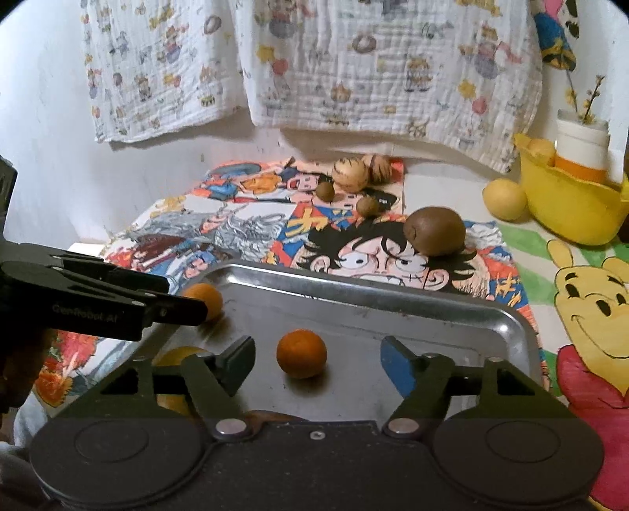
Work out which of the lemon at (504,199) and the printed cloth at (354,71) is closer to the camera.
the lemon
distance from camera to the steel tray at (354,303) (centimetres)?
24.4 cm
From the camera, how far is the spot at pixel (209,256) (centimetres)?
31.4 cm
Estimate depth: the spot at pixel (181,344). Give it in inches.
8.9 in
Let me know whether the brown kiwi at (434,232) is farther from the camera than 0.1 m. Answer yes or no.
yes
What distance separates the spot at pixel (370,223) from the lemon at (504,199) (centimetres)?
18.3 cm
